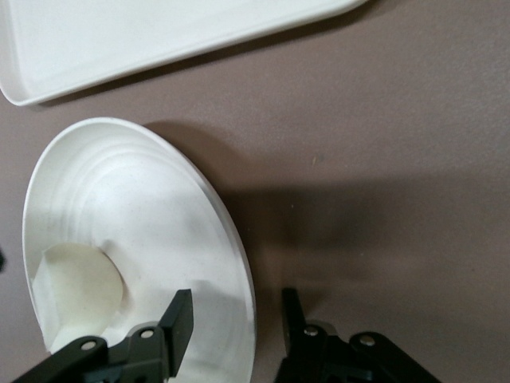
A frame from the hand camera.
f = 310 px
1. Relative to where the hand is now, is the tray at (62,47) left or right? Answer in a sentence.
With respect to the fingers, the tray at (62,47) is located on the left.
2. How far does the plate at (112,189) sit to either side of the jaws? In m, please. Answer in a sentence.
Relative to the jaws, the side-to-side position of the plate at (112,189) is 0.082 meters left.
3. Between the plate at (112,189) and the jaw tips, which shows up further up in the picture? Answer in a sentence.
In the picture, the plate at (112,189) appears further up.
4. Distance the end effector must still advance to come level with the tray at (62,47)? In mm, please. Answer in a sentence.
Along the gripper's pointing direction, the tray at (62,47) lies ahead of the fingertips by 67 millimeters.
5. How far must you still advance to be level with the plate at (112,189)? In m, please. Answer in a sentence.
Along the tool axis, the plate at (112,189) sits beyond the tool tip by 0.043 meters.
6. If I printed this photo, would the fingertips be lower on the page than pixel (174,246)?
Yes.
